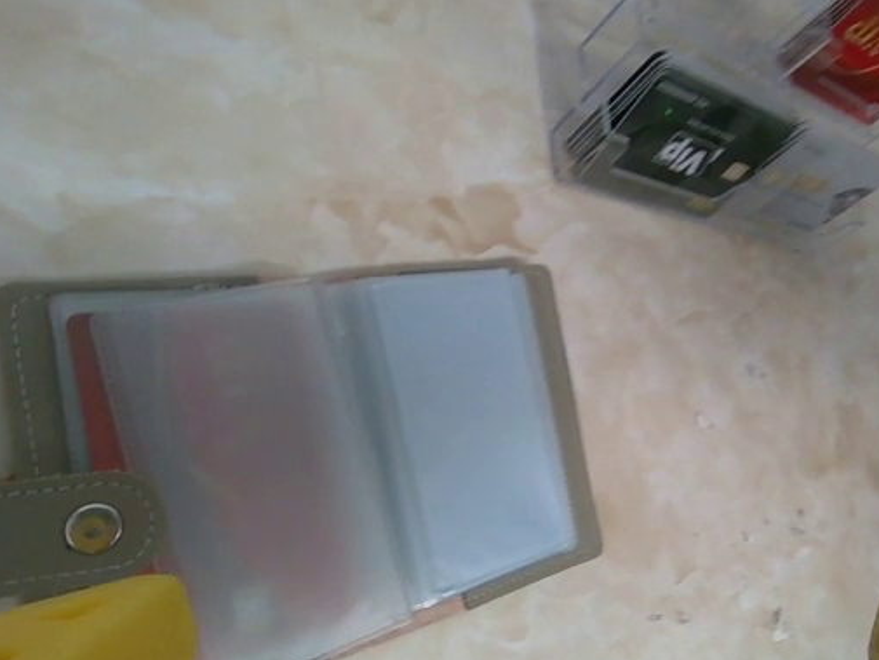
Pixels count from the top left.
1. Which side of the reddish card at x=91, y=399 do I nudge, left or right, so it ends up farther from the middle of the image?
Right.
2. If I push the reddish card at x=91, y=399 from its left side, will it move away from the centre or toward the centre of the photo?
Toward the centre.
